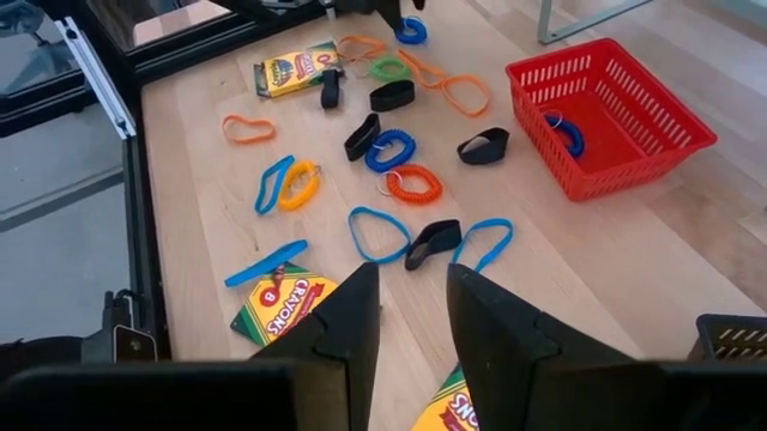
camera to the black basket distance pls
9.3 in
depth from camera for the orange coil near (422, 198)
14.6 in
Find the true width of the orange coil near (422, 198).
2.1 in
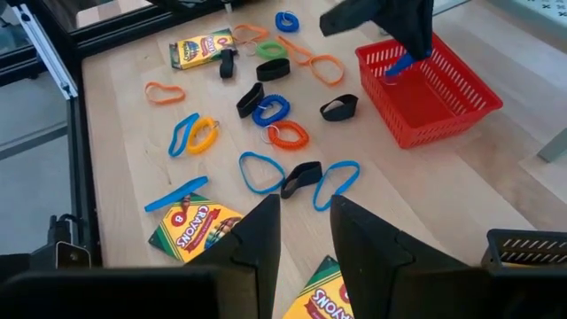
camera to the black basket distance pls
9.7 in
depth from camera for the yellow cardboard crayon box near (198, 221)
12.6 in
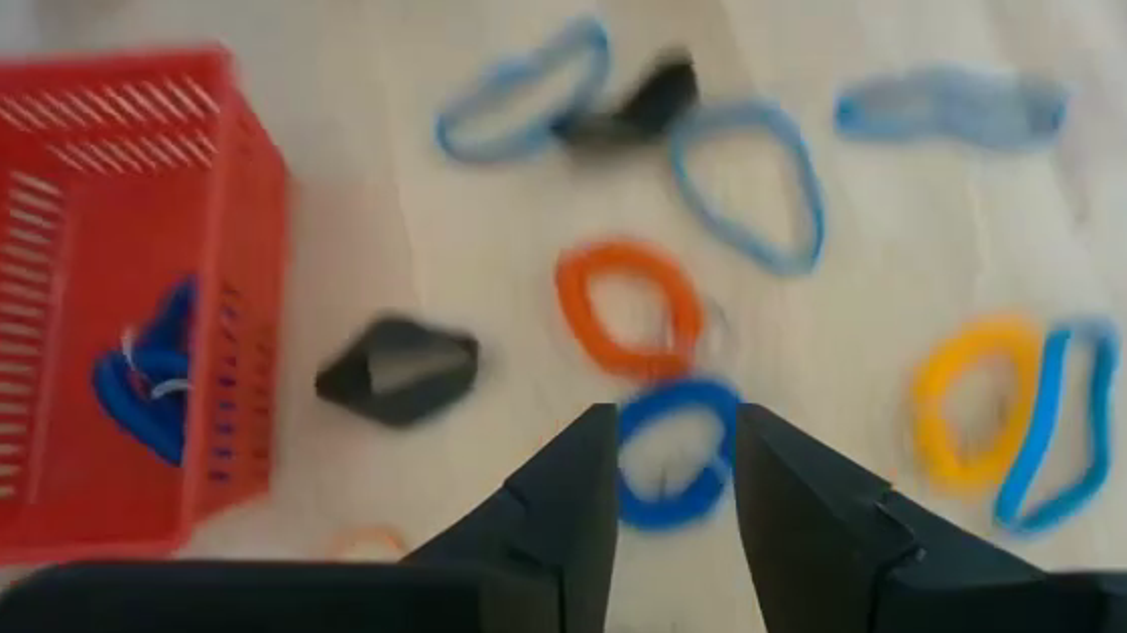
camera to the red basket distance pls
10.0 in
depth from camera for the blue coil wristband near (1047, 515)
8.1 in
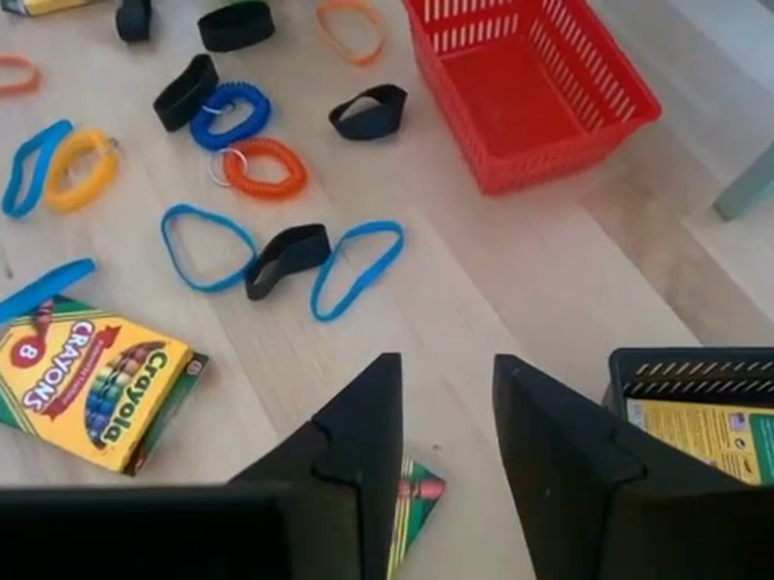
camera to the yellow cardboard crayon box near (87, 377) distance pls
10.9 in
